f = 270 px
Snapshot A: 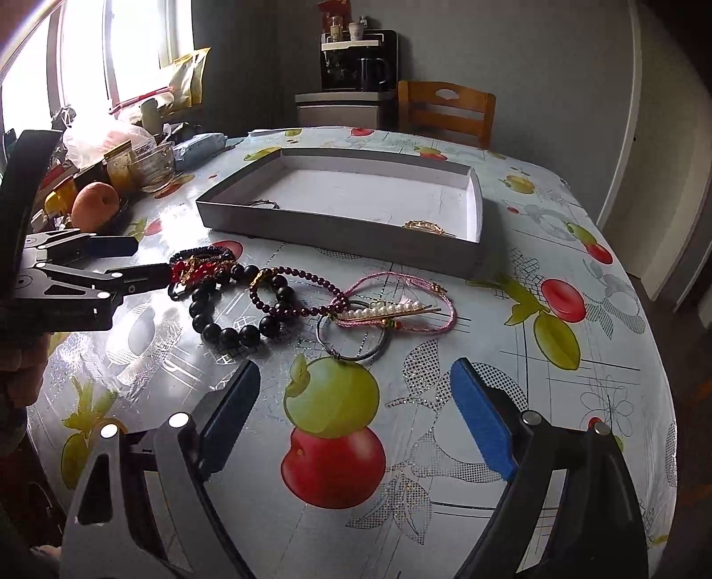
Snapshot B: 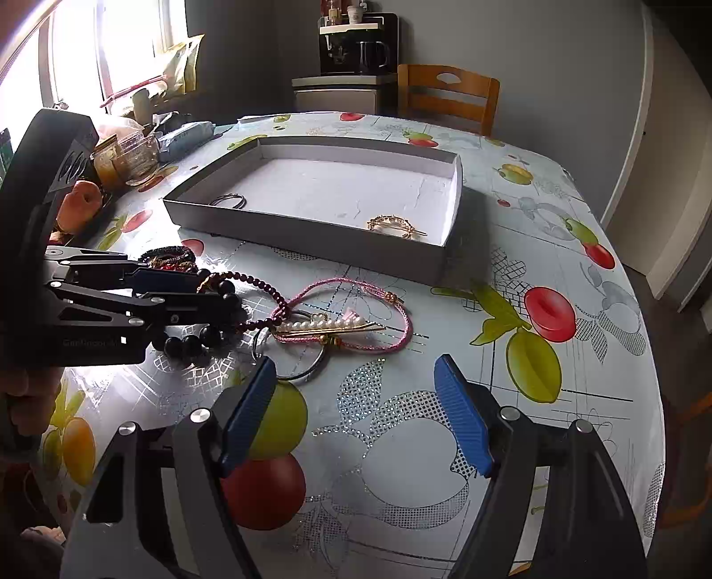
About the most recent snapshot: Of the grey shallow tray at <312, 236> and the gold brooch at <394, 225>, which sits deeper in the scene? The gold brooch.
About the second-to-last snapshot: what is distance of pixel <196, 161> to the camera 50.7 centimetres.
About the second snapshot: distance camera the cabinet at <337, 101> 94.6 centimetres.
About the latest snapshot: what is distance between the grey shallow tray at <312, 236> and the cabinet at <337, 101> 106.2 centimetres.
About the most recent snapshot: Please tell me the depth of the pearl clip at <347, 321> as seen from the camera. 15.7 centimetres.
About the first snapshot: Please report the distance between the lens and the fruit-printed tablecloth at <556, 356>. 15.7 centimetres.
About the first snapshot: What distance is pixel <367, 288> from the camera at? 21.3 centimetres.
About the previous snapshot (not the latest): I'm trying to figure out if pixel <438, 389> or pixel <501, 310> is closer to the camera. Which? Pixel <438, 389>.
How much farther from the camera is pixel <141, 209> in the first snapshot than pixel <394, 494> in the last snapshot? 26.6 centimetres.
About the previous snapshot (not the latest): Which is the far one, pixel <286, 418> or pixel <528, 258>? Pixel <528, 258>.
